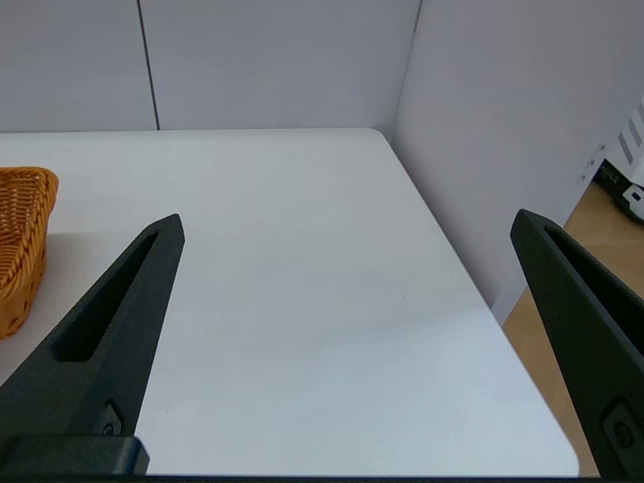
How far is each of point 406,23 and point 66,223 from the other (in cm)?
54.9

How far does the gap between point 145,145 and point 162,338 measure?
14.83 inches

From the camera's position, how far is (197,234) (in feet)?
1.678

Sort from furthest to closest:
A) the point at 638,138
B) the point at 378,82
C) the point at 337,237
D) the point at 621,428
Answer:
the point at 638,138 > the point at 378,82 > the point at 337,237 > the point at 621,428

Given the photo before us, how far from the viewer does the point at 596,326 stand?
0.290 ft

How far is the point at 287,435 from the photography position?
33.9 centimetres

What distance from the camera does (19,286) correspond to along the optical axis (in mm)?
333

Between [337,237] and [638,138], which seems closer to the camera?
[337,237]

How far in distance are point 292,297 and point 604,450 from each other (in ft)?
1.227

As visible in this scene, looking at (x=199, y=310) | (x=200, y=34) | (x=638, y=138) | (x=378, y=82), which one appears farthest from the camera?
(x=638, y=138)

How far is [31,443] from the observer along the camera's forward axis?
0.196ft

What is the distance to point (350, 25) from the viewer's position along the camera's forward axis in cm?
64.0

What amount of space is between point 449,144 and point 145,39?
0.447m

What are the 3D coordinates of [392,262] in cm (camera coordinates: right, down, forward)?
(8.2, 2.5, 50.8)

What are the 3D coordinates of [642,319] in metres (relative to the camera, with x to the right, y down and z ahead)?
(0.064, 0.016, 0.089)

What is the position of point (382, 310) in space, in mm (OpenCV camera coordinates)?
(61, 71, 448)

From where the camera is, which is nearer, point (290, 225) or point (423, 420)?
point (423, 420)

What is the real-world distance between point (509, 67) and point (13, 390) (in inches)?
19.95

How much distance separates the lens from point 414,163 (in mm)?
698

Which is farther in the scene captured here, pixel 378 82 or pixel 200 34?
pixel 378 82

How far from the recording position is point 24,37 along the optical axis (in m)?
0.569

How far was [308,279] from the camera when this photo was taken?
0.473 metres

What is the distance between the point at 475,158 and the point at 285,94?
1.057 ft
